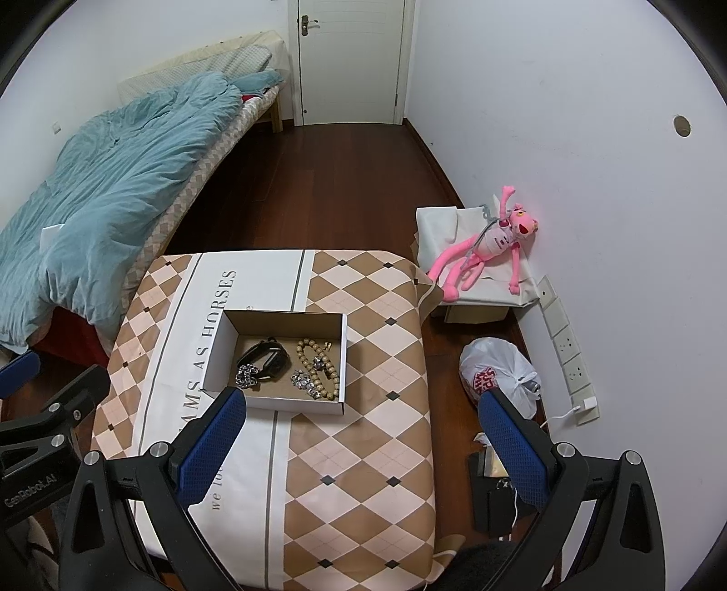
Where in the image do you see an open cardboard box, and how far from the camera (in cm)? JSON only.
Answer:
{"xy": [218, 345], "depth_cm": 34.8}

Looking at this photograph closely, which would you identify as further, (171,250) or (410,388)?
(171,250)

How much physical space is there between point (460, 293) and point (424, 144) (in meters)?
1.435

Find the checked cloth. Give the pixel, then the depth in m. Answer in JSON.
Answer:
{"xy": [363, 454], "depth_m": 0.329}

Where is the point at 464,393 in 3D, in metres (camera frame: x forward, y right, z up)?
(0.820, 0.327, -0.265)

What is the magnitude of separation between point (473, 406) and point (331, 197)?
45.80 inches

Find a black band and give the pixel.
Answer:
[267,357]

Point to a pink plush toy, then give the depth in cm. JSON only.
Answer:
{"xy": [490, 250], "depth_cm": 81.7}

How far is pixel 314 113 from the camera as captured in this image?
1.935 metres

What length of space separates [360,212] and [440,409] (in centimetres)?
95.6

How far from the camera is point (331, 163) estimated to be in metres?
1.592

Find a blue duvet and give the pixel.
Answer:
(105, 182)

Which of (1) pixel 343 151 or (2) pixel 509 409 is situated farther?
(1) pixel 343 151

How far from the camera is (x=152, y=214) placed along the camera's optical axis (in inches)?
21.19

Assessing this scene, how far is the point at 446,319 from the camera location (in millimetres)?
859

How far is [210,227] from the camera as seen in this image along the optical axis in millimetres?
1225

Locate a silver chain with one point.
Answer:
(247, 376)

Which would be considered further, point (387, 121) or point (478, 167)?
point (387, 121)

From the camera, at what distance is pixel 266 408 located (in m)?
0.348

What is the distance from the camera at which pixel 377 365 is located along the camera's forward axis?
0.401m

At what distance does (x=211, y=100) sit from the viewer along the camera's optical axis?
94.3cm

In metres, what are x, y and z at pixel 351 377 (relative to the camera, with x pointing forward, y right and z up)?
(0.389, -0.014, -0.096)

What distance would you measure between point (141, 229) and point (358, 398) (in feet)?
2.092
